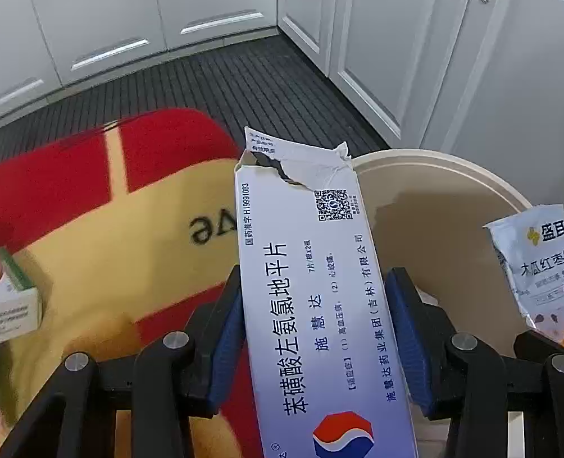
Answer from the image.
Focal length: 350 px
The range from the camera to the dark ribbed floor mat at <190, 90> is 43.5 inches.
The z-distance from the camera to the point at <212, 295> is 6.9 inches.
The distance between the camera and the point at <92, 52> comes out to 40.9 inches.
